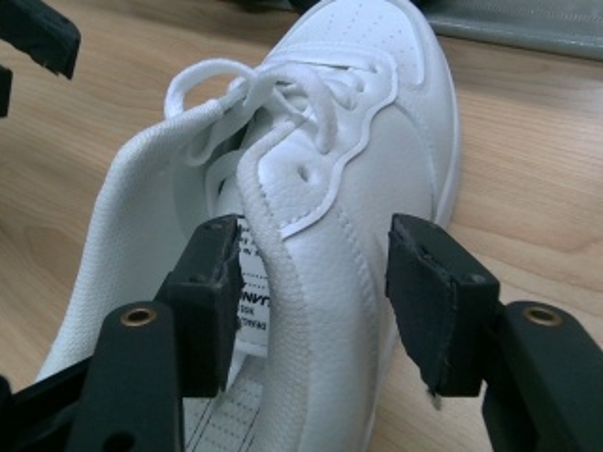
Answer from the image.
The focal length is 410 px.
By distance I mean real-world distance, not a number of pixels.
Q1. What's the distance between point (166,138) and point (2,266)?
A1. approximately 206 mm

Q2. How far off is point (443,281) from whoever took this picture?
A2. approximately 74 mm

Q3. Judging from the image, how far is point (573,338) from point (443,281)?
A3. approximately 21 mm

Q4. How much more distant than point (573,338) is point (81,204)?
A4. approximately 185 mm

